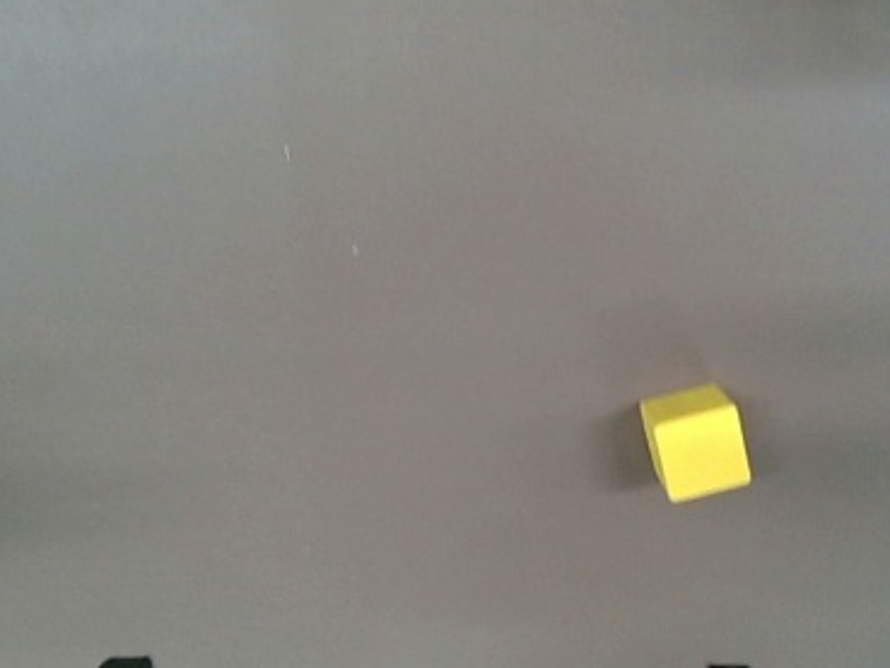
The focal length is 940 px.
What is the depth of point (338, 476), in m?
0.583
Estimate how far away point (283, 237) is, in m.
0.546
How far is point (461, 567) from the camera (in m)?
0.600
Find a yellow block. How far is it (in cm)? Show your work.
Location: (695, 440)
Edges: (684, 392), (709, 493)
Size in pixels = √((709 − 684)² + (493 − 392)²) = 104 px
True size ≈ 6.1 cm
Depth = focal length × true size / size in pixels = 940 × 6.1 / 104 = 55.1 cm
